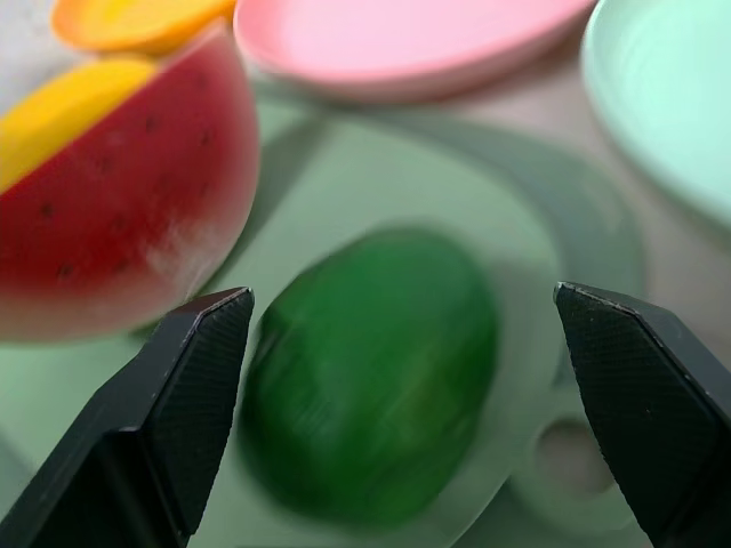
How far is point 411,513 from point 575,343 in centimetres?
4.8

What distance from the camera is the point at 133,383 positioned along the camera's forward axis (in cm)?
6.3

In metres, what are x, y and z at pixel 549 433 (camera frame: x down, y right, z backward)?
(0.035, 0.042, -0.098)

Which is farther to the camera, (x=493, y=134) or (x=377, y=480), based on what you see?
(x=493, y=134)

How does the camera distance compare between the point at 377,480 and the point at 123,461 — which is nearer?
the point at 123,461

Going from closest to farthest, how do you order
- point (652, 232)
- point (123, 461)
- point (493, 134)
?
1. point (123, 461)
2. point (652, 232)
3. point (493, 134)

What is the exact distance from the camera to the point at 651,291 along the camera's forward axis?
0.12m

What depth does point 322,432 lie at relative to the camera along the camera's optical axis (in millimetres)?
82

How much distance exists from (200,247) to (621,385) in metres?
0.13

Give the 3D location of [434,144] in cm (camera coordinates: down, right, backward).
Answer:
(-4.8, 2.8, -16.7)

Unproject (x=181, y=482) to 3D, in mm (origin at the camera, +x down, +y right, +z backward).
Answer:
(31, -26, -65)

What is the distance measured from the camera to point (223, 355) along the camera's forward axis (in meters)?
0.08

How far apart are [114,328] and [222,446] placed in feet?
0.28

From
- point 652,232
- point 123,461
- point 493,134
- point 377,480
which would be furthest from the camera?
point 493,134

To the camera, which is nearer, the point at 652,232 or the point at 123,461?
the point at 123,461

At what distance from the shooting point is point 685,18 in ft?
0.52

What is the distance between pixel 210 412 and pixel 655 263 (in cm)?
11.7

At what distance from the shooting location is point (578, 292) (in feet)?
0.30

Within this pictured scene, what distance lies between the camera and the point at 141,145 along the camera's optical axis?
122 mm

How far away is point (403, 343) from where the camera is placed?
0.09 m

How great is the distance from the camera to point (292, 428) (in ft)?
0.28

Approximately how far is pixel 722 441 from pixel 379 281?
61 mm

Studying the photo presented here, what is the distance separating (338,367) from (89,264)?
0.277 ft
